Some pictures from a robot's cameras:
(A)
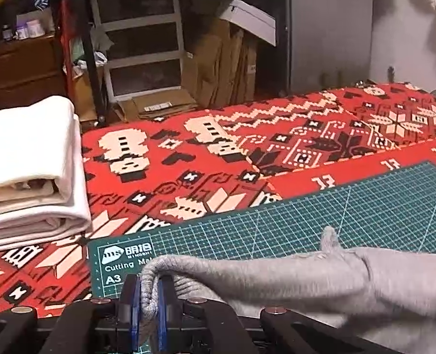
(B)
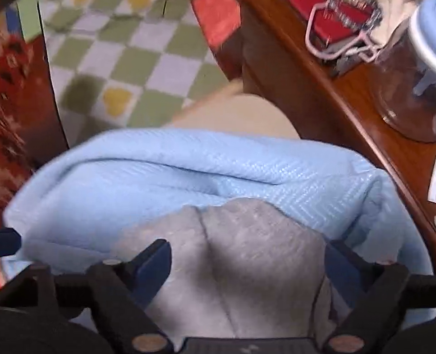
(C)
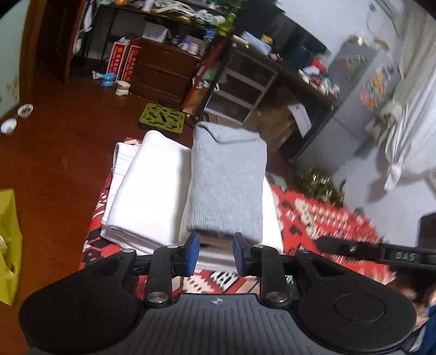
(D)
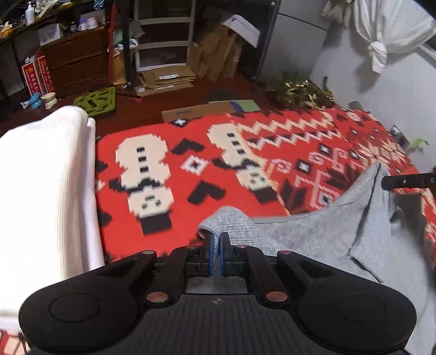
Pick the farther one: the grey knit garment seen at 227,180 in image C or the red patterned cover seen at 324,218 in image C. The red patterned cover is further.
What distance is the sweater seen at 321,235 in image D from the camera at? Somewhere near 19.8 cm.
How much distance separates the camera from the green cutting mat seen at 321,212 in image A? The camera is 37.2 cm from the green cutting mat seen at 321,212 in image A.
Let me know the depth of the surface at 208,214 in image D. Around 21.5 cm.
